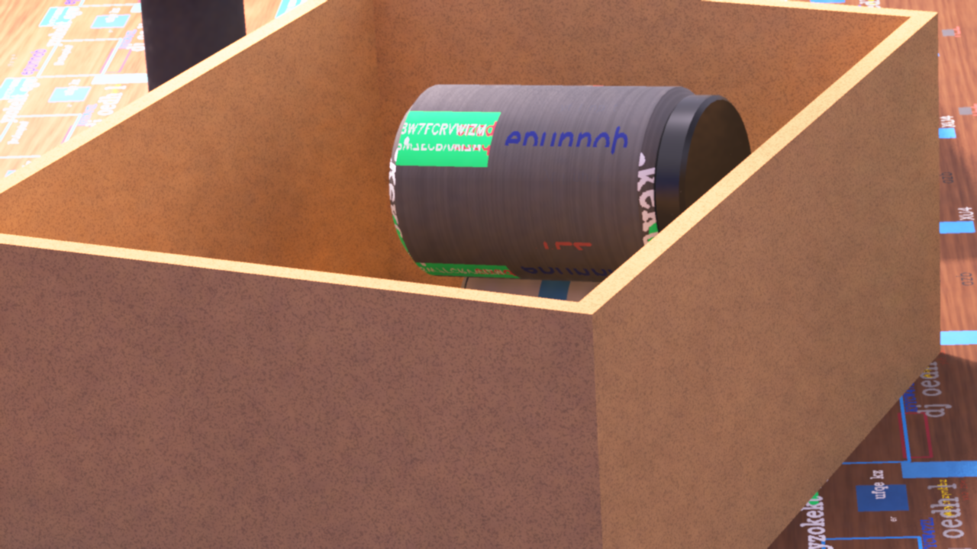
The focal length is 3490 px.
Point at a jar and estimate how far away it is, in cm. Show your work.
Location: (552, 174)
Endpoints: (569, 280), (570, 85)
Size in pixels = sqrt((570 - 569)^2 + (280 - 85)^2) = 195 px
Physical size ≈ 8.7 cm
Distance = focal length * physical size / size in pixels = 3490 * 8.7 / 195 = 155.7 cm
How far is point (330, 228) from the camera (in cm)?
171.8
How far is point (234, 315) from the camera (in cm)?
135.1
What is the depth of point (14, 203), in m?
1.457
